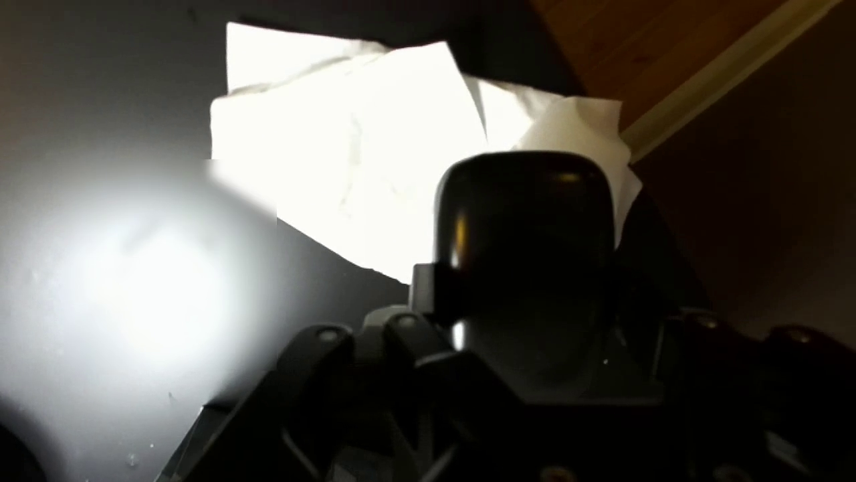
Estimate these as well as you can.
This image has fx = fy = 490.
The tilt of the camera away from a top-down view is 16 degrees.
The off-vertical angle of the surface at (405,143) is 85 degrees.
